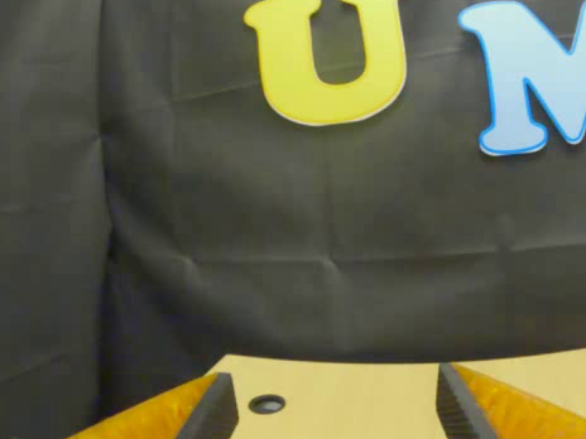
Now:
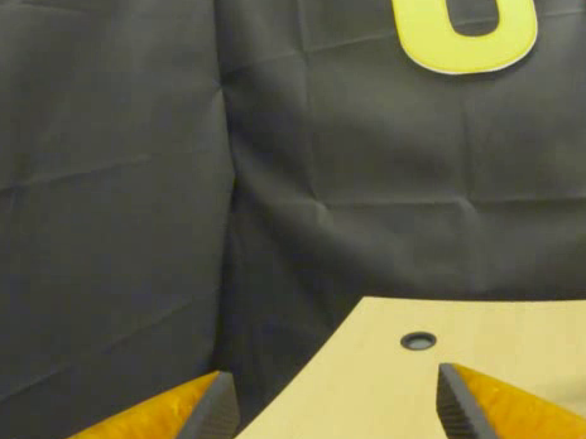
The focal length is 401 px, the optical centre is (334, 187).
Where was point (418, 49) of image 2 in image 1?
[281, 99]
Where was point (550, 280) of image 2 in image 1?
[421, 340]
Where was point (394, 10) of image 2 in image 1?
[260, 57]
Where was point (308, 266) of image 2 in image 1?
[181, 321]
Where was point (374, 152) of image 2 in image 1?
[235, 206]
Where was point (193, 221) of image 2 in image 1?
[68, 272]
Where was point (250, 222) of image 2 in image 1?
[128, 274]
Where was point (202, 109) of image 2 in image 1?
[78, 157]
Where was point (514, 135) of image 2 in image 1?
[376, 190]
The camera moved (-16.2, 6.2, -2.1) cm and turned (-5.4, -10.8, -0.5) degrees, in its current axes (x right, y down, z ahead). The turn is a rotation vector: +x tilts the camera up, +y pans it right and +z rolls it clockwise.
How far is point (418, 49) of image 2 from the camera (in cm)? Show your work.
In image 1: (281, 99)
Lens distortion: too large to triangulate
Estimated depth ~ 93.6 cm
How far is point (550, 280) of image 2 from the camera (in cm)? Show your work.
In image 1: (421, 340)
Lens distortion: too large to triangulate
Estimated depth ~ 81.8 cm
